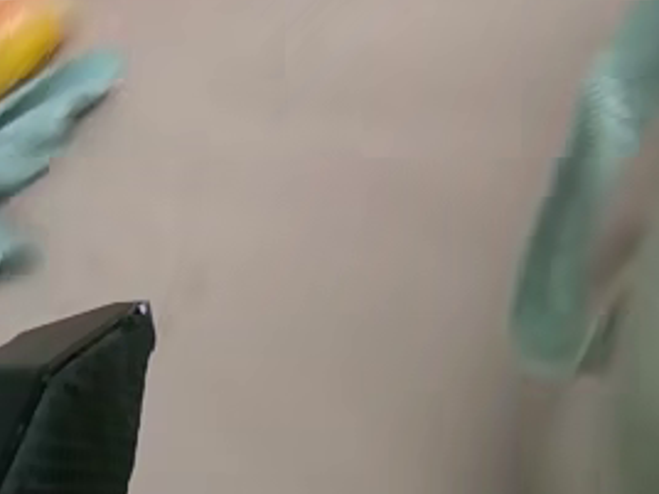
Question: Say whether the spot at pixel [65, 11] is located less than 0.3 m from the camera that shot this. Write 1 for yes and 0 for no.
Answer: 0

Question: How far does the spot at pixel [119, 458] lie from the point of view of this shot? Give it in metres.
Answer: 0.090 m

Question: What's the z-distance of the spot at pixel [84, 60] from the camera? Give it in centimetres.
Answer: 53.9 cm

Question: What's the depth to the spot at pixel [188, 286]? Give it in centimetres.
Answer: 39.3 cm

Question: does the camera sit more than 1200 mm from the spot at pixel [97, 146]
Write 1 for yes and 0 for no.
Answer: 0

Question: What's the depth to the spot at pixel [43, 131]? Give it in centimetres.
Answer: 50.1 cm

